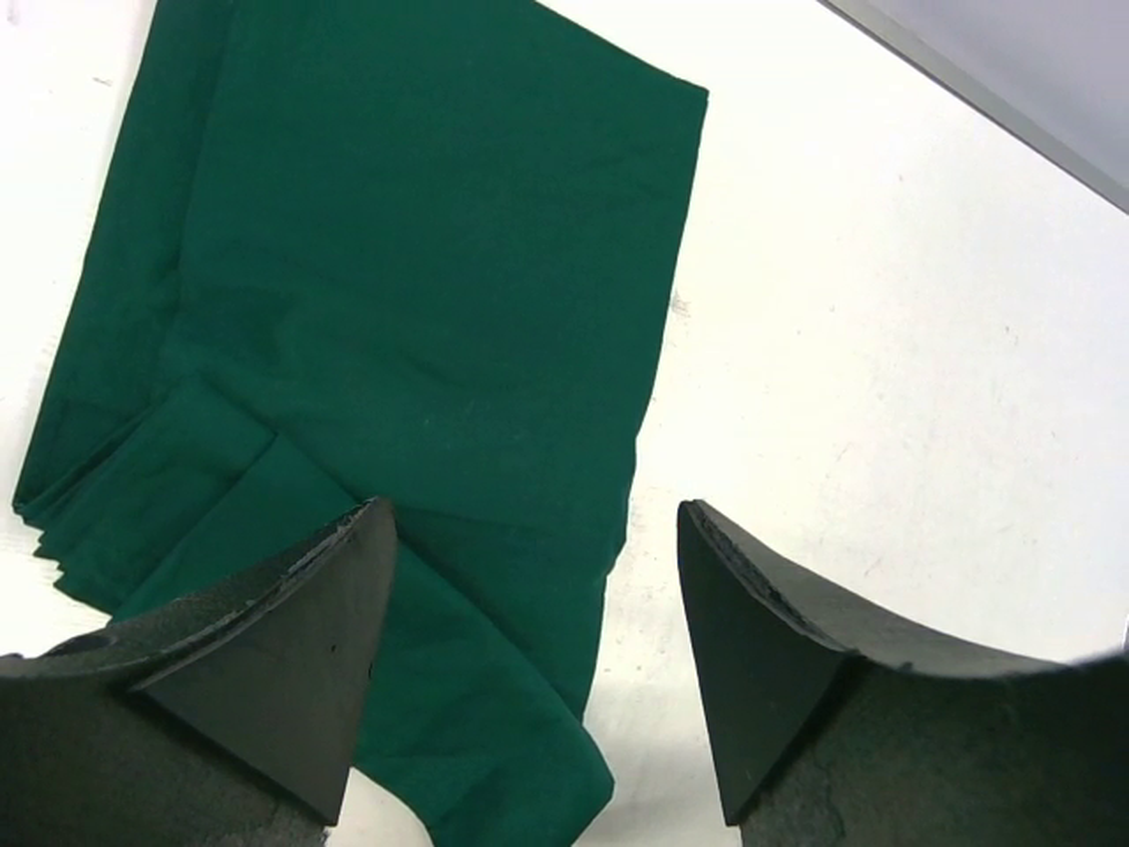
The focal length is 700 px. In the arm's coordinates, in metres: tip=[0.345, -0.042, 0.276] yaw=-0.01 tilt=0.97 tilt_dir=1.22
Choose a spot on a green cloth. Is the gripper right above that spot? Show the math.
Green cloth: pixel (381, 256)
Where the gripper would land: (355, 463)
Offset right in the image ≈ 0.012 m
Offset up in the image ≈ 0.115 m
Image right, in the arm's axes = (cos(yaw), sin(yaw)) = (cos(-0.01), sin(-0.01)) = (1.000, -0.010)
Image up, in the arm's axes = (-sin(yaw), cos(yaw)) = (0.010, 1.000)
Move = offset right × image right + offset up × image up = 0.012 × (1.000, -0.010) + 0.115 × (0.010, 1.000) = (0.013, 0.115) m
Target = tip + move = (0.345, -0.042) + (0.013, 0.115) = (0.358, 0.073) m
Distance to move = √(0.013² + 0.115²) = 0.116 m
Lined up (within 0.02 m)? 0.116 ≥ 0.02, so no
